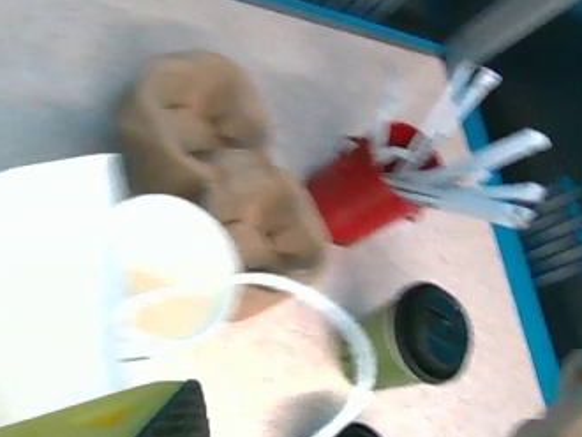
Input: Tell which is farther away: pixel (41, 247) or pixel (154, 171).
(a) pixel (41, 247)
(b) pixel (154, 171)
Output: b
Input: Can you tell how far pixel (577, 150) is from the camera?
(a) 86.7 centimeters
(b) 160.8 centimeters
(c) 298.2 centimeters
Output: a
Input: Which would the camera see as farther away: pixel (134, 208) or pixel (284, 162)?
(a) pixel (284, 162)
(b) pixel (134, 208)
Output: a
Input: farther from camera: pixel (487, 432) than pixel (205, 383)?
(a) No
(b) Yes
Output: b
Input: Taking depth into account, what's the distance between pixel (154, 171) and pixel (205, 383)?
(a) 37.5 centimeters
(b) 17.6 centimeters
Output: b
